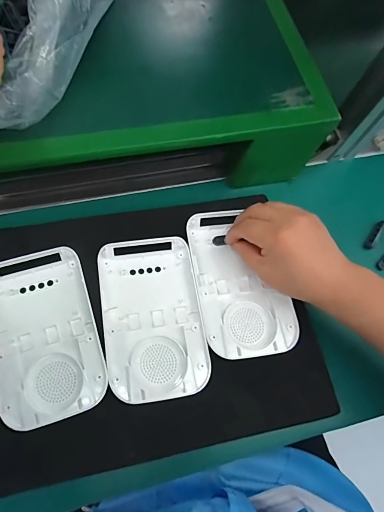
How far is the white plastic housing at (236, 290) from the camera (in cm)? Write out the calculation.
Edges: (228, 211), (255, 357)
Real size ~ 15.7 cm
Apparent size = sqrt((255 - 228)**2 + (357 - 211)**2) = 148 px
Focal length ~ 340 px
Depth = focal length * real size / apparent size = 340 * 15.7 / 148 = 36.1 cm
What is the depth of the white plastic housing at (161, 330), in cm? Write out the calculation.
Edges: (141, 239), (161, 401)
Real size ~ 16.3 cm
Apparent size = sqrt((161 - 141)**2 + (401 - 239)**2) = 163 px
Depth = focal length * real size / apparent size = 340 * 16.3 / 163 = 34.0 cm
